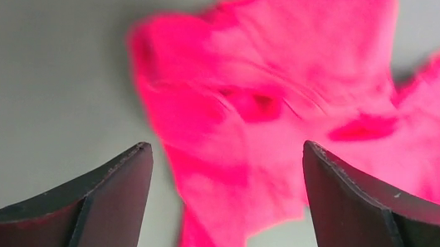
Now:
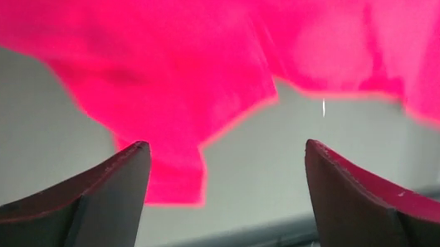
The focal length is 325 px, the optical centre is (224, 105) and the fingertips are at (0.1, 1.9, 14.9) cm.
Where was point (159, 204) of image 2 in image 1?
out of view
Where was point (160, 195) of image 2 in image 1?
out of view
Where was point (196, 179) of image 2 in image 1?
out of view
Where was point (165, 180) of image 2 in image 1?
out of view
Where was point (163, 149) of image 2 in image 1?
[219, 233]
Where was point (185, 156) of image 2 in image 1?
[232, 243]
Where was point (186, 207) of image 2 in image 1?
out of view
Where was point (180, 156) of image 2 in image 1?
[229, 242]
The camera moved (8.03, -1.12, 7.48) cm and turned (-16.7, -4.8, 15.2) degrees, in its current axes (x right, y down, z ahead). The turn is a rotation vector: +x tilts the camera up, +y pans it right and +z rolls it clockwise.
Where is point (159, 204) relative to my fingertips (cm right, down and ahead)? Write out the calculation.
Match in image 1: out of view, so can't triangulate
Depth by eye ≈ 25.4 cm
Right of the camera = (x − centre x) × depth / focal length = (159 − 224) × 25.4 / 325 = -5.1 cm
Down from the camera = (y − centre y) × depth / focal length = (204 − 105) × 25.4 / 325 = 7.7 cm
From the fingertips = (right, down, depth) − fingertips = (-5.1, 7.7, 25.4) − (0.1, 1.9, 14.9) = (-5.2, 5.8, 10.5) cm
Between the fingers? no
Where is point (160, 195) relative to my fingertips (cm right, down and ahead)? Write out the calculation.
Match in image 1: out of view, so can't triangulate
Depth by eye ≈ 23.5 cm
Right of the camera = (x − centre x) × depth / focal length = (160 − 224) × 23.5 / 325 = -4.6 cm
Down from the camera = (y − centre y) × depth / focal length = (195 − 105) × 23.5 / 325 = 6.5 cm
From the fingertips = (right, down, depth) − fingertips = (-4.6, 6.5, 23.5) − (0.1, 1.9, 14.9) = (-4.7, 4.6, 8.6) cm
Between the fingers? no
